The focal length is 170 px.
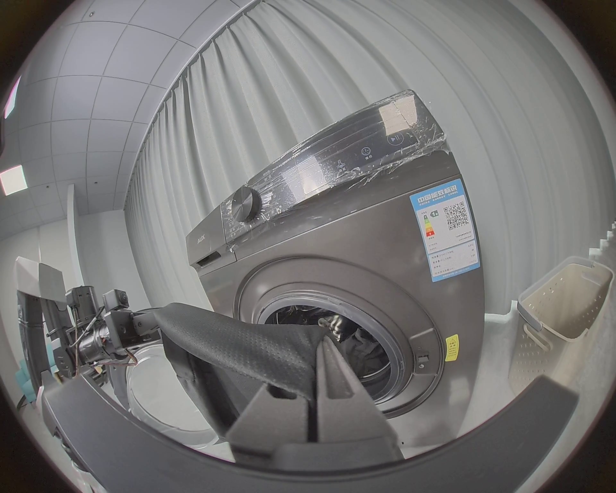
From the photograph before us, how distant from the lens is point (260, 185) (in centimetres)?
25.9

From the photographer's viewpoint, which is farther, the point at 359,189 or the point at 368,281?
the point at 368,281

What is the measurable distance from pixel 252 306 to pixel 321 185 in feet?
0.972

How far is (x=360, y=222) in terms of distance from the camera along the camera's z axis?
8.02 inches

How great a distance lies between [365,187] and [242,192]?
19.4cm

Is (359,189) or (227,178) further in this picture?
(227,178)

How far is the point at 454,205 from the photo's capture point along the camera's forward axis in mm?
151

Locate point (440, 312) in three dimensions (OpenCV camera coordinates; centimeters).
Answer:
(18.0, 9.1, 18.2)

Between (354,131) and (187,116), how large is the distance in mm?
1813

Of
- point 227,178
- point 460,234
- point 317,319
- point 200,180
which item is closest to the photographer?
point 460,234

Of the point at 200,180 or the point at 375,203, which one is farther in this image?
the point at 200,180

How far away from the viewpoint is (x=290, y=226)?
0.246 metres

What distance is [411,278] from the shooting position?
192mm

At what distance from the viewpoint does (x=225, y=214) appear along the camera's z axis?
0.308 meters

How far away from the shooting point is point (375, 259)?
207 millimetres

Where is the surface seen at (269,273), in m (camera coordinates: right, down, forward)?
(-0.072, 0.051, 0.303)

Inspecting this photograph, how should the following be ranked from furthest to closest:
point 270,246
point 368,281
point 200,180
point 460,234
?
point 200,180, point 270,246, point 368,281, point 460,234

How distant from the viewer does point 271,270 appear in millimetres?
299

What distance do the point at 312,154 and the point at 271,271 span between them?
20.5cm

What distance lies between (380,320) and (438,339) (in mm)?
97

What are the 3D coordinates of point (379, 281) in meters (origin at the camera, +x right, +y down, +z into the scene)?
(0.097, 0.048, 0.216)

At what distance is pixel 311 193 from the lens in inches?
8.40

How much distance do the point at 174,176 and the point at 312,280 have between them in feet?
5.681
